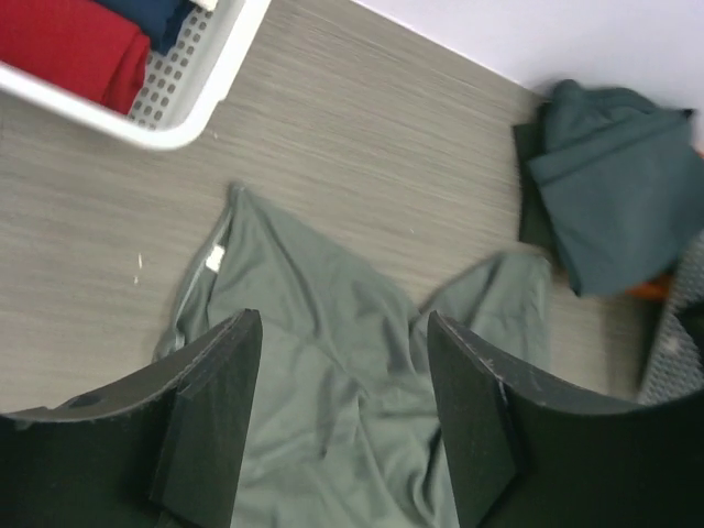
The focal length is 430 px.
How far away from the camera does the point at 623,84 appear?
59.1 centimetres

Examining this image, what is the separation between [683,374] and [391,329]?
413mm

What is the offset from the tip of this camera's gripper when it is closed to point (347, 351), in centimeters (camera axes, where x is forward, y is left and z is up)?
(31.2, 0.3, -7.2)

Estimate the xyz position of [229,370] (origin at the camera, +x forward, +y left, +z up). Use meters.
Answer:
(0.109, 0.031, -0.026)

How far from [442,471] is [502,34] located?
52.9 centimetres

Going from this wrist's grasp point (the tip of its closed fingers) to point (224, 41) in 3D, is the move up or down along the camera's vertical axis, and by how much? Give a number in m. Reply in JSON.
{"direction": "up", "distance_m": 0.203}

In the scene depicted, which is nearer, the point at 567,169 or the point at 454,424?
the point at 454,424

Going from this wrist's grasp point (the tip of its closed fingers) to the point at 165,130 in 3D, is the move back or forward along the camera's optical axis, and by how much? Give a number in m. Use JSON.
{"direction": "forward", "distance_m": 0.162}

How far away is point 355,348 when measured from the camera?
46.6cm

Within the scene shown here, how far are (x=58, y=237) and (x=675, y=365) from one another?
0.74 metres

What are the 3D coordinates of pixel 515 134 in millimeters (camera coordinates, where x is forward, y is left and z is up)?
(607, -229, 186)

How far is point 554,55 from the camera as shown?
560mm

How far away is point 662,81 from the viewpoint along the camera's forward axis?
57.6cm

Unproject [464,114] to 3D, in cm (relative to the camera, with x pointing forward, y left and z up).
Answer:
(57.4, -14.9, 20.2)

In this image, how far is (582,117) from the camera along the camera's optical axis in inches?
22.18

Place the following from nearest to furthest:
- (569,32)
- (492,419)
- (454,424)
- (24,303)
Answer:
(492,419)
(454,424)
(24,303)
(569,32)

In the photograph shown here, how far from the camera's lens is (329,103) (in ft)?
1.61

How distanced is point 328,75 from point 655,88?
455 millimetres

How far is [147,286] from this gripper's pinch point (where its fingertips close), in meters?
0.30

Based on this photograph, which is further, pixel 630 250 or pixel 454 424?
pixel 630 250

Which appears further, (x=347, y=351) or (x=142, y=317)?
(x=347, y=351)

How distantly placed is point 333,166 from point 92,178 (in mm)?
236

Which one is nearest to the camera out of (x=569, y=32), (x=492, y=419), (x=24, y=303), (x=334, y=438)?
(x=492, y=419)

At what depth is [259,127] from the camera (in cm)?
45.3

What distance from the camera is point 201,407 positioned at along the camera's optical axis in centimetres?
8.9

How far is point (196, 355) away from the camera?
0.10 metres

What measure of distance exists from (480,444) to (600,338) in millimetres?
636
